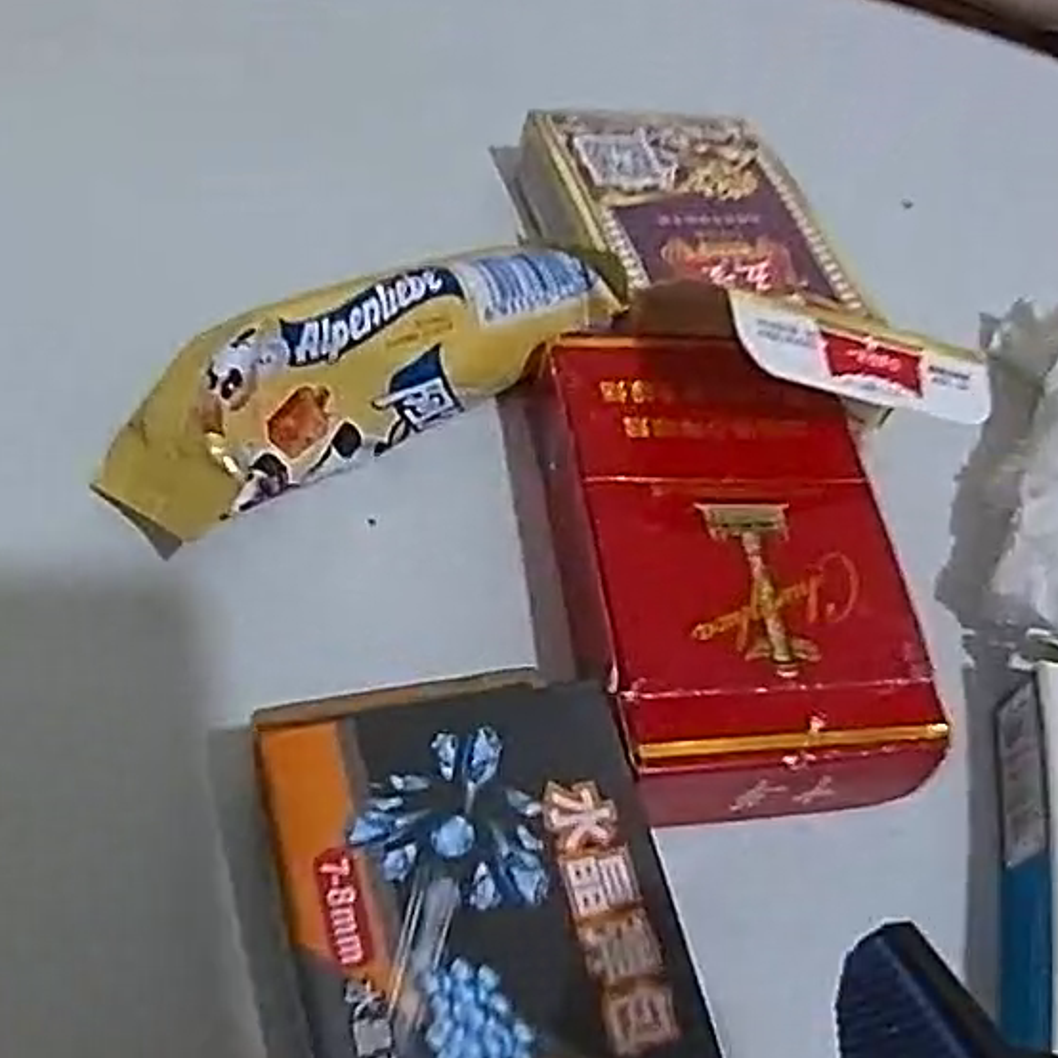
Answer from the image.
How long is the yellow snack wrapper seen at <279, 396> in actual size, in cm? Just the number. 10.1
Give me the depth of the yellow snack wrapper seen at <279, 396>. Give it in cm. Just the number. 19.9
